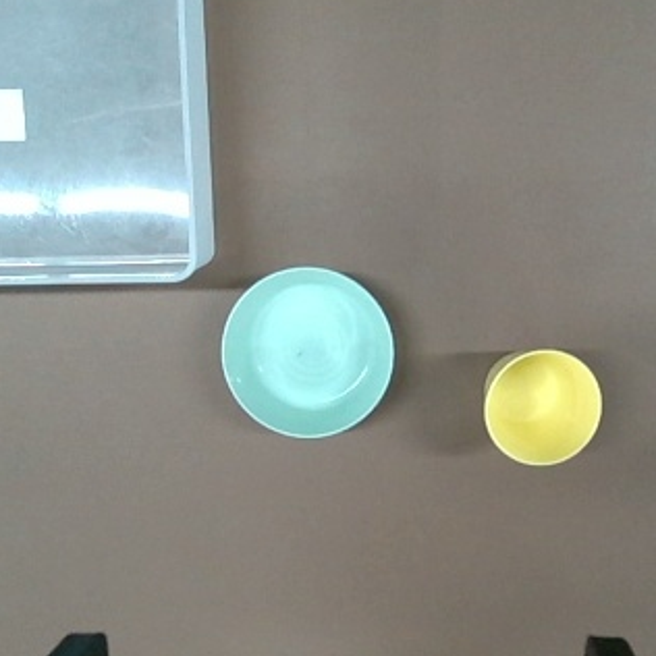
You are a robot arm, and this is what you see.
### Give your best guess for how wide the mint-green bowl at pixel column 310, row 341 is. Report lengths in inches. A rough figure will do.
It measures about 5 in.

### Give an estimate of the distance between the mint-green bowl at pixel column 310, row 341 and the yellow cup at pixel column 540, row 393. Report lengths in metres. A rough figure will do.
About 0.17 m, straight-line.

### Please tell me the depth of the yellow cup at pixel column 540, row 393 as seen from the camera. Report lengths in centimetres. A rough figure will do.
Close to 59 cm.

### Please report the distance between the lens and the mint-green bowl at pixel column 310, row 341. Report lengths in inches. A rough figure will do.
The camera is 23 in from the mint-green bowl at pixel column 310, row 341.

